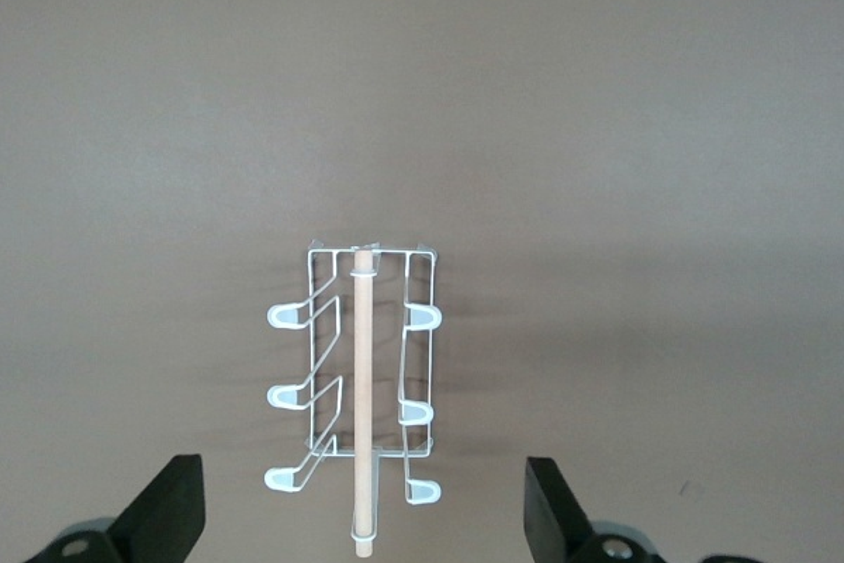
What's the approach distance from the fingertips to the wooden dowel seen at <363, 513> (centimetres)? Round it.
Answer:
26 cm or so.
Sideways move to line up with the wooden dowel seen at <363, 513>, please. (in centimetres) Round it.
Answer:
My estimate is 2 cm to the left.
